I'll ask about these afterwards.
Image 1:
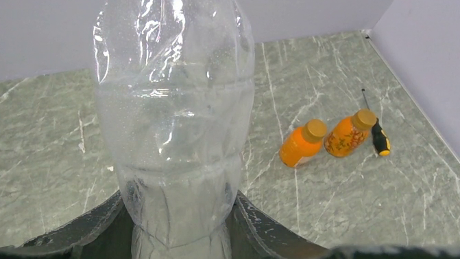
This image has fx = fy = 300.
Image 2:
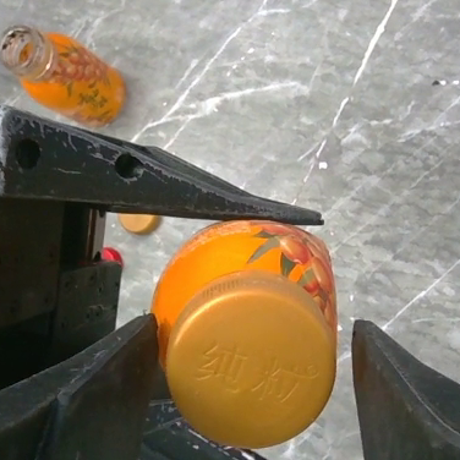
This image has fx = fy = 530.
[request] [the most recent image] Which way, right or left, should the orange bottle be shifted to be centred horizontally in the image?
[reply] right
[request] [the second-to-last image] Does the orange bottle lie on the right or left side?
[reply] right
